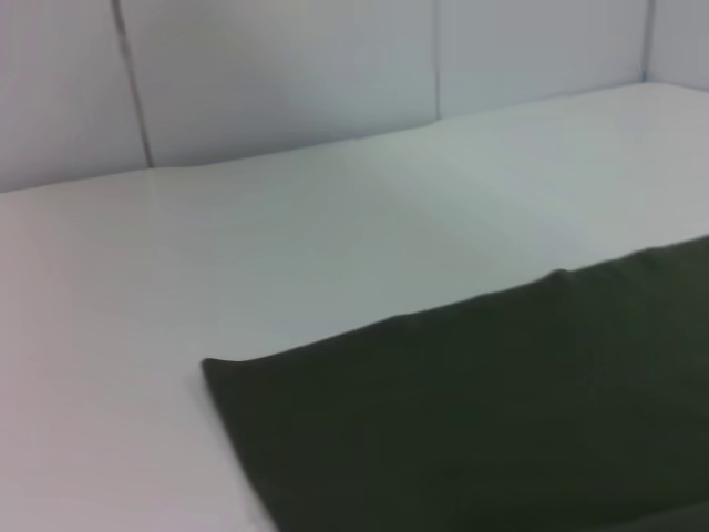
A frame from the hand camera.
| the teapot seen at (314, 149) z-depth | no teapot in this image |
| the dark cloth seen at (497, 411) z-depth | 15 inches |
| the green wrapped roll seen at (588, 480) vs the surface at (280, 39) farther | no green wrapped roll in view |
